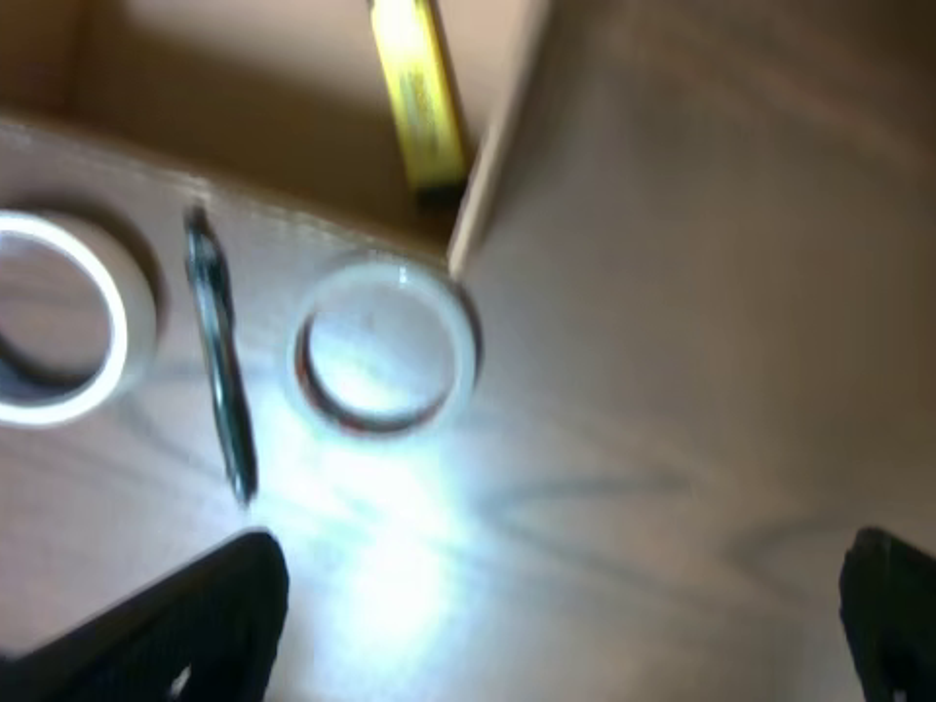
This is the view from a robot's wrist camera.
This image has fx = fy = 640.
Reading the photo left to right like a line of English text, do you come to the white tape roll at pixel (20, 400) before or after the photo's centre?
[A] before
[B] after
[A]
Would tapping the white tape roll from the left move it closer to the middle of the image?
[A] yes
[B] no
[A]
